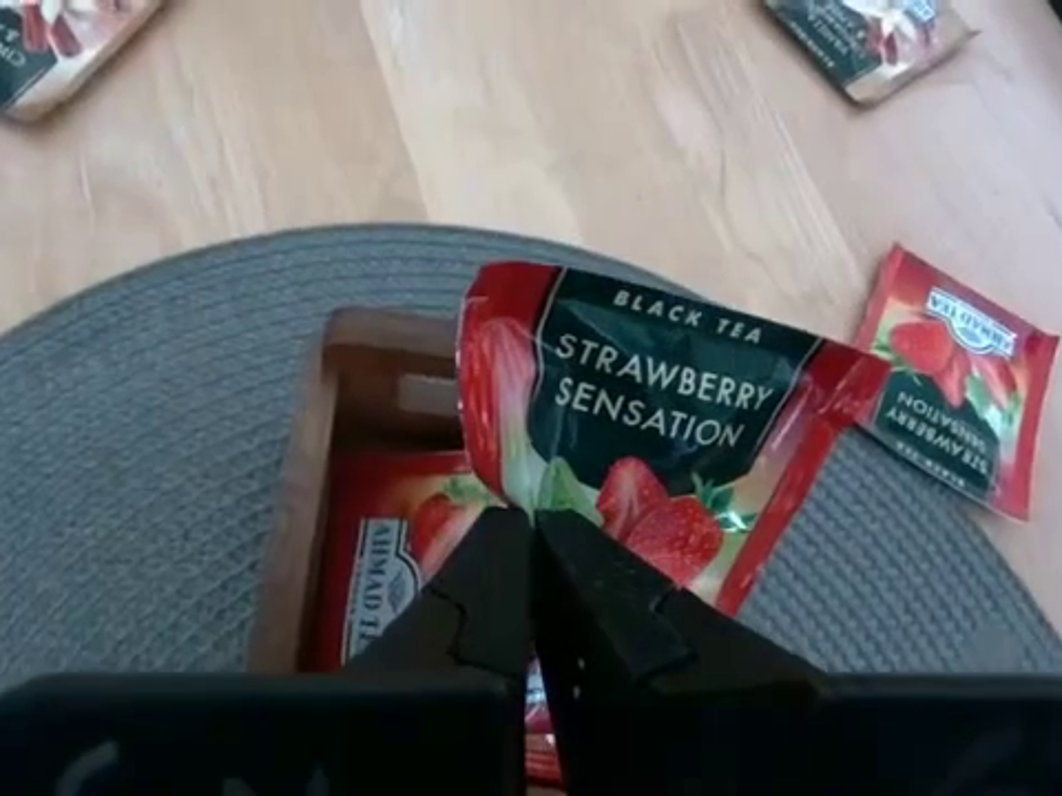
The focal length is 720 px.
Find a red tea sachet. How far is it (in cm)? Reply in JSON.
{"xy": [956, 412], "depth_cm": 22.1}
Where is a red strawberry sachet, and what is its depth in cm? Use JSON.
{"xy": [658, 410], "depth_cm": 11.1}
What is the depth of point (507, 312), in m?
0.112
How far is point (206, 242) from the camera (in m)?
0.202
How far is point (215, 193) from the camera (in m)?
0.208
